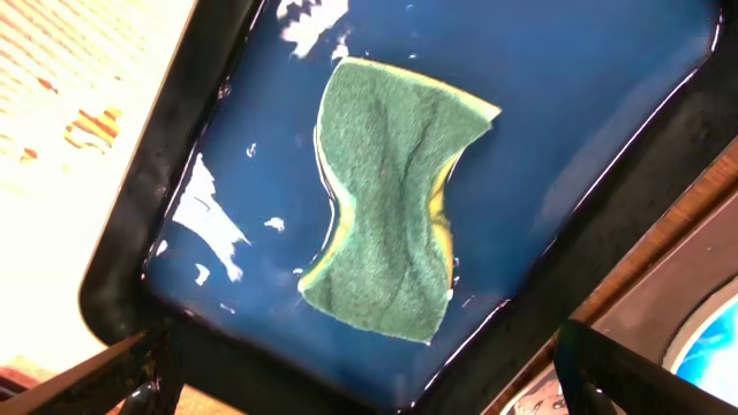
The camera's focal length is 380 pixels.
Q: Determine whether the point at (x=649, y=399) is positioned farther from the camera than the point at (x=340, y=70). Reply YES or NO.
A: NO
Q: Determine whether the point at (x=712, y=31) is positioned farther from the camera than the point at (x=96, y=362). Reply YES or NO.
A: YES
Q: Find the distance between the point at (x=122, y=212) and the camera.
A: Depth: 0.165 m.
Q: What is the true 3D distance from the point at (x=340, y=70) to the point at (x=96, y=362)?
A: roughly 0.117 m
Q: please estimate depth for the point at (x=441, y=269)
A: About 0.166 m.
Q: What's the distance from my viewpoint to the point at (x=578, y=60)?
A: Roughly 0.162 m.
Q: What's the length of the vector from the point at (x=712, y=31) to the point at (x=649, y=399)?
A: roughly 0.169 m
